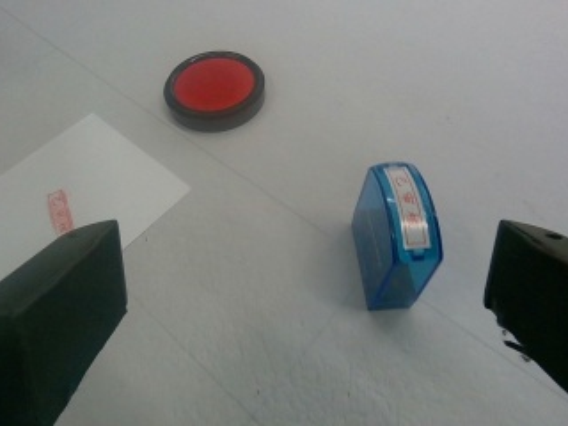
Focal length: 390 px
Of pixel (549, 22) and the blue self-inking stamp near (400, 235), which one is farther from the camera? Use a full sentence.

Between the blue self-inking stamp near (400, 235) and pixel (549, 22), the more distant from the lens is pixel (549, 22).

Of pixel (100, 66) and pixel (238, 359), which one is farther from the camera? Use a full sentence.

Between pixel (238, 359) and pixel (100, 66), the more distant from the lens is pixel (100, 66).

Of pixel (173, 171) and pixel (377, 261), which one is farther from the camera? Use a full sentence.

Between pixel (377, 261) and pixel (173, 171), the more distant from the lens is pixel (173, 171).

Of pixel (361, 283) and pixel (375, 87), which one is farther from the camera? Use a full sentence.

Between pixel (375, 87) and pixel (361, 283), the more distant from the lens is pixel (375, 87).

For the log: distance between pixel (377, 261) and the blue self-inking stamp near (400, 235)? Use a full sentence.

In the real scene, pixel (377, 261) and the blue self-inking stamp near (400, 235) are separated by 0.9 in, point to point.

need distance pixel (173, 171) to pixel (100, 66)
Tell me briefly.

The distance separating pixel (173, 171) and pixel (100, 66) is roughly 5.1 in.

